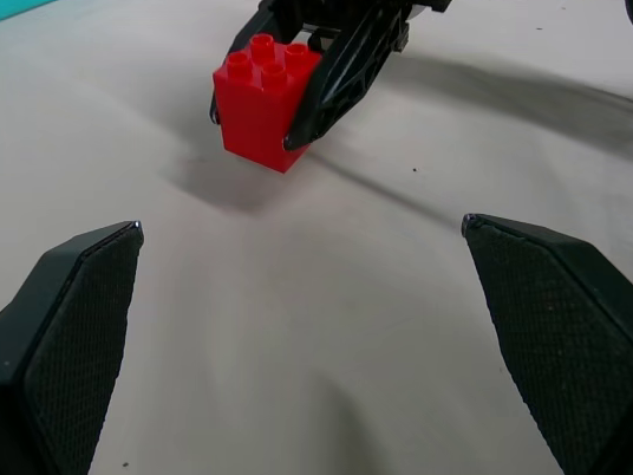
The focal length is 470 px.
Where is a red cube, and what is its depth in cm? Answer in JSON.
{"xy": [261, 79], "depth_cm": 17.0}
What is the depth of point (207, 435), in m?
0.124
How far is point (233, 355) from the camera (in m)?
0.144
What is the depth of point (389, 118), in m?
0.257
